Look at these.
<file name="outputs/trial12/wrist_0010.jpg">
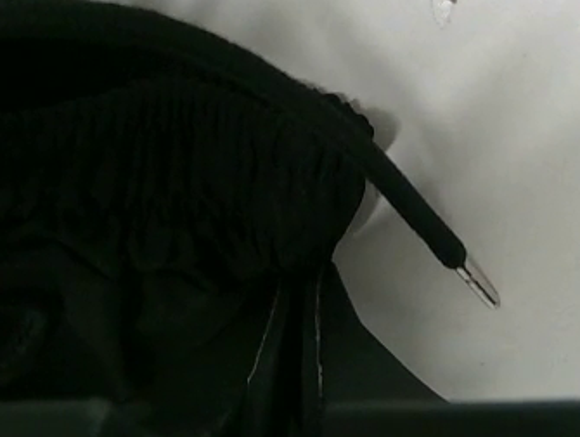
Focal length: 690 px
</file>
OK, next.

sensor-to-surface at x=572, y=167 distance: 12 cm
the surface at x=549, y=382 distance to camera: 14 cm
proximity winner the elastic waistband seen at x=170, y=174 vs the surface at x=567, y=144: the surface at x=567, y=144
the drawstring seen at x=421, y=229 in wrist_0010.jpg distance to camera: 13 cm
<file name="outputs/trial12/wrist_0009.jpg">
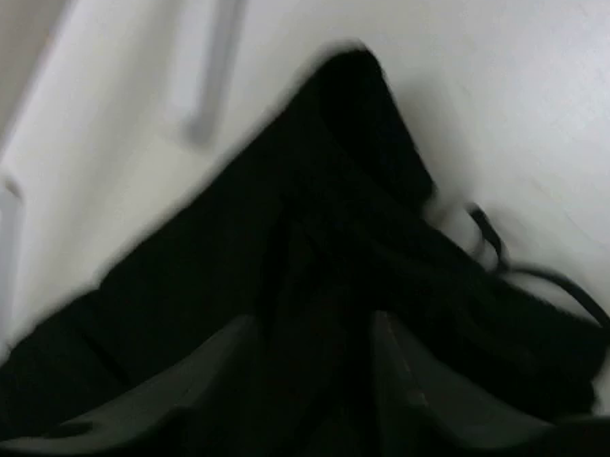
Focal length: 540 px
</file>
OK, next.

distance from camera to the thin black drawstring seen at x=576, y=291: 25 cm
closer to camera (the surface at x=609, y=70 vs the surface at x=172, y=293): the surface at x=609, y=70
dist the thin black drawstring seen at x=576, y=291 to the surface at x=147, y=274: 26 cm
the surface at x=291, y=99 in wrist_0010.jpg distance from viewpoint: 13 cm
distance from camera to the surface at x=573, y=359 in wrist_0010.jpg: 14 cm
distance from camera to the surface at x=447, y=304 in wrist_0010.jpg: 15 cm
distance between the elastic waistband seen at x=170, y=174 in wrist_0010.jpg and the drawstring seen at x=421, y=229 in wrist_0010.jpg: 5 cm
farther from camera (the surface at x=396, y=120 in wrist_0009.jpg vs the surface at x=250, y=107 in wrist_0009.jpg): the surface at x=250, y=107 in wrist_0009.jpg
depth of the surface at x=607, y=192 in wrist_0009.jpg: 24 cm
